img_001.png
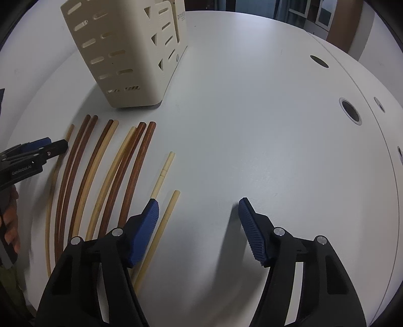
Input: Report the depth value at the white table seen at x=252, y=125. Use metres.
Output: 0.156 metres
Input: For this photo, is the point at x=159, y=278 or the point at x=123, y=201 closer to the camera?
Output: The point at x=159, y=278
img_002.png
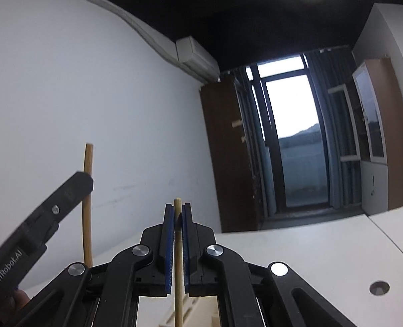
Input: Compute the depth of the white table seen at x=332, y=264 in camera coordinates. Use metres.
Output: 0.422 metres
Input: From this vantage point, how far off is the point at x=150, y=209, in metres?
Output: 1.254 metres
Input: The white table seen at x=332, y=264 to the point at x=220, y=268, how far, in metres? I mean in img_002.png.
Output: 0.544 metres
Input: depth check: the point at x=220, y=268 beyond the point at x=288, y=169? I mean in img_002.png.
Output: Nope
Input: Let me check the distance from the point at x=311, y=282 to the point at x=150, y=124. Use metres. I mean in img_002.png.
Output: 1.311 metres
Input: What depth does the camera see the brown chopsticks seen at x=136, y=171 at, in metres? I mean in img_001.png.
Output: 0.138 metres
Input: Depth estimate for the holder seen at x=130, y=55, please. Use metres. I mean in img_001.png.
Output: 0.104 metres
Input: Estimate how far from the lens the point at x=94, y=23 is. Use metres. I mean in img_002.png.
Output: 0.956 metres
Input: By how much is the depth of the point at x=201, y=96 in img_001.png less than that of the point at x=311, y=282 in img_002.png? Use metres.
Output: 0.207 metres
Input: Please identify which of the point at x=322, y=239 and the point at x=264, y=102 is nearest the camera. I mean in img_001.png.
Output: The point at x=322, y=239
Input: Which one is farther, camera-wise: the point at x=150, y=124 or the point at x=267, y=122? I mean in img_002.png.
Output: The point at x=267, y=122
